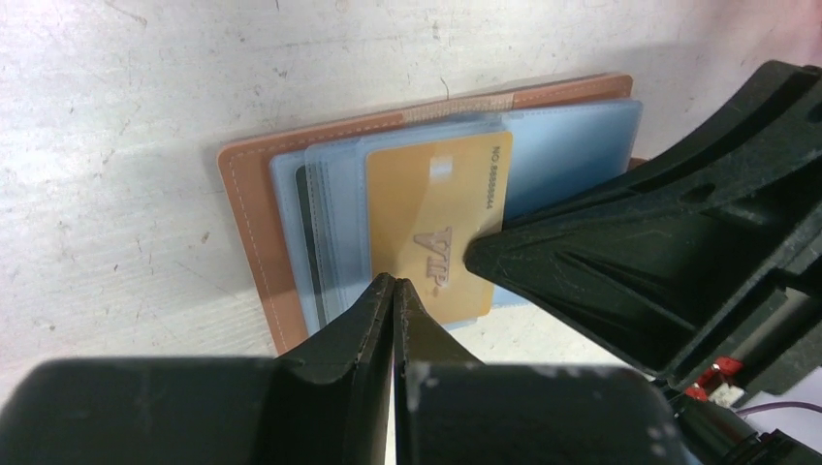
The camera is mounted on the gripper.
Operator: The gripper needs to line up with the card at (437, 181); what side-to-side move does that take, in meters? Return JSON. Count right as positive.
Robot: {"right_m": 0.015}
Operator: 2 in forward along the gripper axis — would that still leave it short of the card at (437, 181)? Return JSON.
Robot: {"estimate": false}
